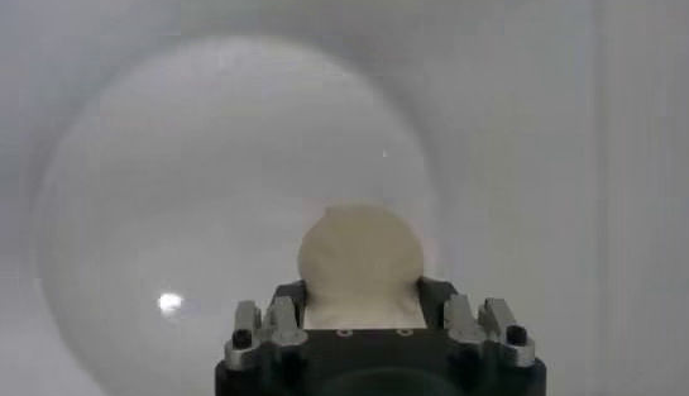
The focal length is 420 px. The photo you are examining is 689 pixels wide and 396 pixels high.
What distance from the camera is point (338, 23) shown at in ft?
1.208

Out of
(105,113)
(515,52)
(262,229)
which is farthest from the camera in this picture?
(515,52)

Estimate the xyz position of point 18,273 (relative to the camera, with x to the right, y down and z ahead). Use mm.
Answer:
(-243, 56, 311)

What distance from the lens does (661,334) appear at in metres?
0.483

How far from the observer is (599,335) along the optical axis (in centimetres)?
46.2

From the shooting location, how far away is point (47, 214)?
11.87 inches

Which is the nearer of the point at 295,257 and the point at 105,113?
the point at 105,113

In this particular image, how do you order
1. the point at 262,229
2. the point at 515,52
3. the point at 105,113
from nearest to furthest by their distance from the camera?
the point at 105,113, the point at 262,229, the point at 515,52

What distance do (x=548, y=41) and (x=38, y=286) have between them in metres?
0.508

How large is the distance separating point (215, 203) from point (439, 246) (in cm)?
20.7

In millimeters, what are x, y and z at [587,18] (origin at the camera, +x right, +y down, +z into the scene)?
(258, -191, 437)

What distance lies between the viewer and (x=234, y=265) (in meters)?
0.348

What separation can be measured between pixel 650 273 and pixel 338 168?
0.388m

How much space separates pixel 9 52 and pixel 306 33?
0.732 feet

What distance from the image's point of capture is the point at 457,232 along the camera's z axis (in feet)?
1.340

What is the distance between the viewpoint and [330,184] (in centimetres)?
36.5

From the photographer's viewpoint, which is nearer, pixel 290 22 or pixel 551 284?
pixel 290 22

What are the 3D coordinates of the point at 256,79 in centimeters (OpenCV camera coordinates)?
(-7.2, -9.6, 33.8)

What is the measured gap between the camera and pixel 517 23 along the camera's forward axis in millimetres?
416

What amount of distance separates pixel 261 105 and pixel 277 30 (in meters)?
0.068

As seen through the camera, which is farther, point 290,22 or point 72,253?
point 290,22

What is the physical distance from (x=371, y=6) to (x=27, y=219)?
0.328 metres

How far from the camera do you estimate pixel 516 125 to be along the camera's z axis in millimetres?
421
